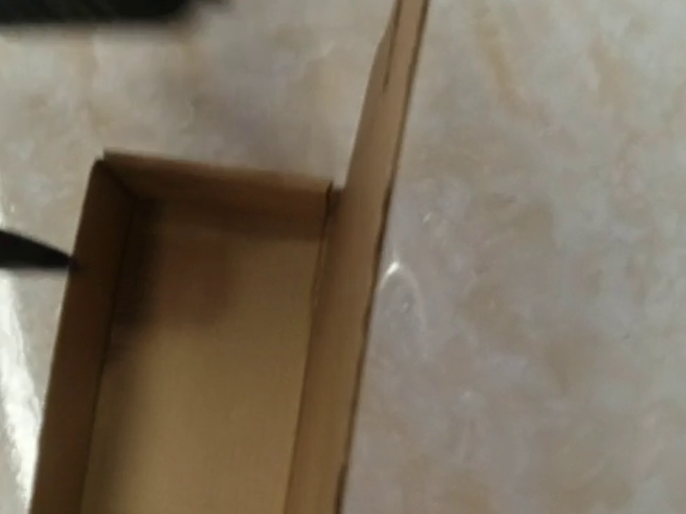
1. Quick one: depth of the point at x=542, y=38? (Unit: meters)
About 0.335 m.
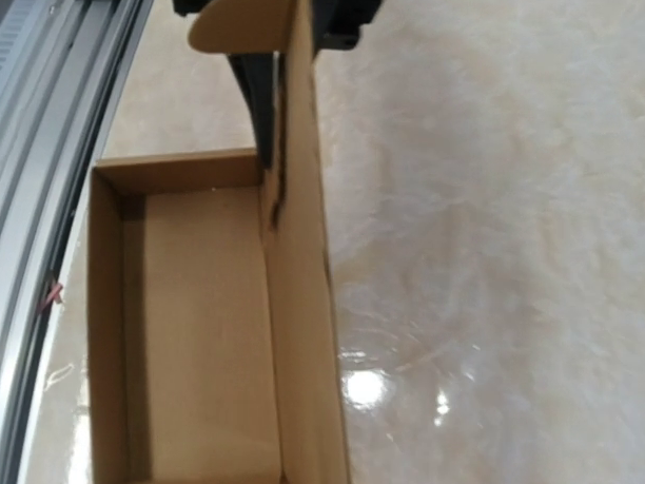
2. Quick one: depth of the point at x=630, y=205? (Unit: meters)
About 0.458 m.
